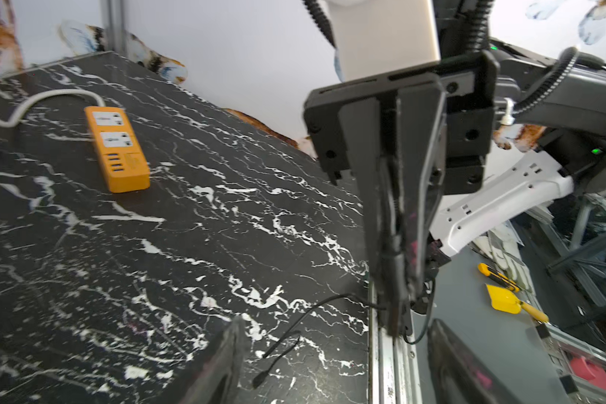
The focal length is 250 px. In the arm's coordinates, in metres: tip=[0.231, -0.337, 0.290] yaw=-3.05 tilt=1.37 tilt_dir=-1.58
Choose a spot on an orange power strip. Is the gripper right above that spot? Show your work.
Orange power strip: at (122, 160)
Where the gripper would land: (337, 333)
Offset right in the picture ≈ -0.244 m
Offset up in the picture ≈ 0.277 m
Picture right, in the arm's axes = (cos(yaw), sin(yaw)) = (cos(-3.05), sin(-3.05)) = (-0.996, -0.091)
Picture up, in the arm's axes = (-sin(yaw), cos(yaw)) = (0.091, -0.996)
Move = offset right · picture right + offset up · picture up = -0.244 · (-0.996, -0.091) + 0.277 · (0.091, -0.996) = (0.268, -0.254) m
New position = tip + move = (0.231, -0.337) + (0.268, -0.254) = (0.499, -0.591) m
Distance to move = √(0.268² + (-0.254)²) = 0.369 m
Lined up (within 0.02 m)? 0.369 ≥ 0.02, so no
